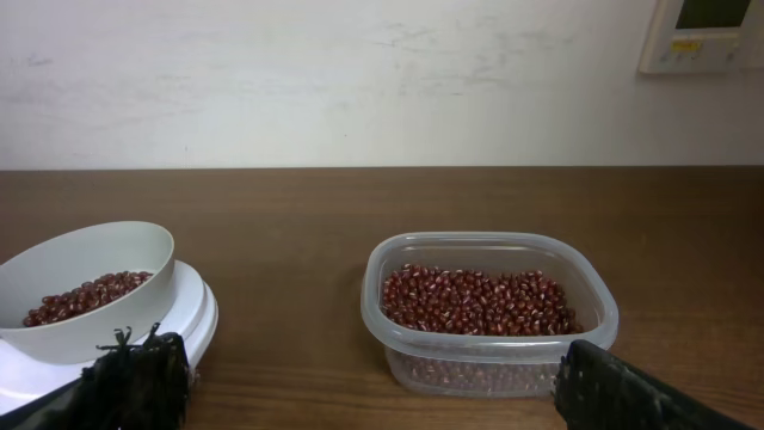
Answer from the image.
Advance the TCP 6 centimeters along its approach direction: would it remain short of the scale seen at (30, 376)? Yes.
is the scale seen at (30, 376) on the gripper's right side No.
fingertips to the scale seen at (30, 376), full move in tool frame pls Left: 22.7 centimeters, down: 12.8 centimeters, forward: 11.0 centimeters.
